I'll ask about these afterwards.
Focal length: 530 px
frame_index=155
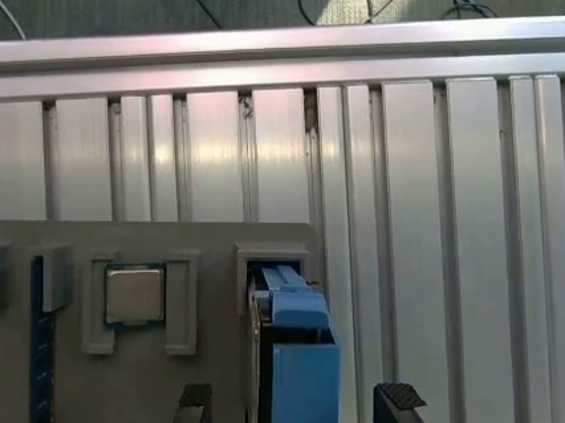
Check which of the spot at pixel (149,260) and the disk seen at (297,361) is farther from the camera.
spot at pixel (149,260)
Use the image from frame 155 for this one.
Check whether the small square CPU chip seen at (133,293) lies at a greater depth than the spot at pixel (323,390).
Yes.
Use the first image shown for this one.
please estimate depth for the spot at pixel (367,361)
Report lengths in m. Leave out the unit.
0.323
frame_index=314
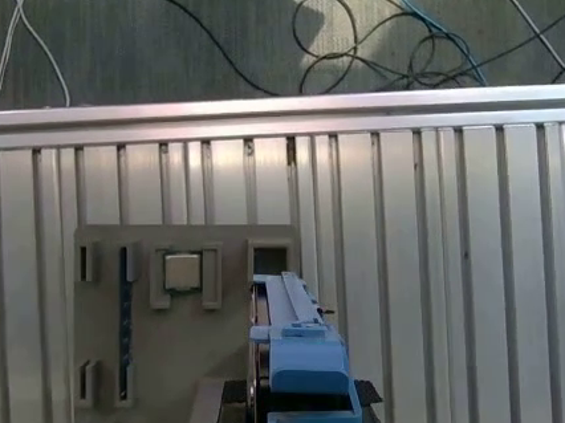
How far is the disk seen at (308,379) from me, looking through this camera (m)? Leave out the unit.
0.124
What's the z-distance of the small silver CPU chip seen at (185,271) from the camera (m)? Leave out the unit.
0.473
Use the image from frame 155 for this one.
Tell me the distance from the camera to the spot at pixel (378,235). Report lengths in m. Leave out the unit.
0.326
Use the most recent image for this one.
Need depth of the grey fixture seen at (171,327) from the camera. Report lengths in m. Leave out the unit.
0.480
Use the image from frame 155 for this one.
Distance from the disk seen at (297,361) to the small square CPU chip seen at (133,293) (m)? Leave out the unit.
0.162
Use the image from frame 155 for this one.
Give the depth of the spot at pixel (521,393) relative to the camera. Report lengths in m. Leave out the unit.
0.328
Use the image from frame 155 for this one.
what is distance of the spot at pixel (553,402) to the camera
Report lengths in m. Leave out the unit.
0.329
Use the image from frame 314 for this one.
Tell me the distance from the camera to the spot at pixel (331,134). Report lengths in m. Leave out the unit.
0.501
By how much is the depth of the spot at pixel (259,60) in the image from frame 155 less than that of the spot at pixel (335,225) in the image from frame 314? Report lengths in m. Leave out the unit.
0.182
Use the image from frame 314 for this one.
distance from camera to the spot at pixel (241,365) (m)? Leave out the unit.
0.483
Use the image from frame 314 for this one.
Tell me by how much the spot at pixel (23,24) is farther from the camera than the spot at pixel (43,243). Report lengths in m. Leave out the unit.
0.818
